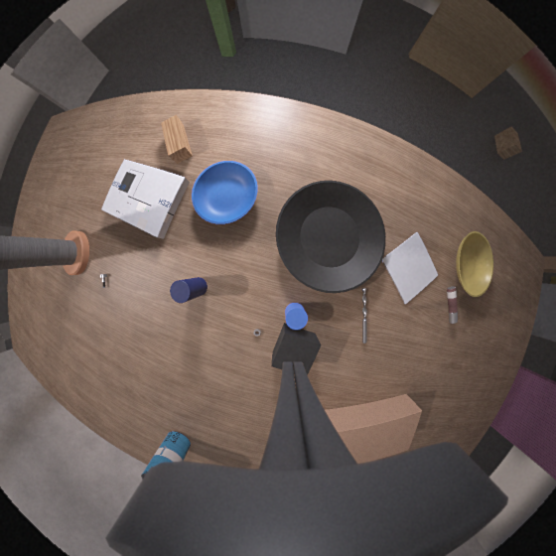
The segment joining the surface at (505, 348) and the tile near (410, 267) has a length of forty-three centimetres.
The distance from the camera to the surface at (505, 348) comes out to thirty-one centimetres.
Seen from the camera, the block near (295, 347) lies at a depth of twenty-six centimetres.
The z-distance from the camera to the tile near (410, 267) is thirty centimetres.
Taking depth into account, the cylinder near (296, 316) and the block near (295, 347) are four centimetres apart.
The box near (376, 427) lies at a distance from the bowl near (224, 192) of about forty-three centimetres.
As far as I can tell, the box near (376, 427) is twenty-six centimetres from the camera.
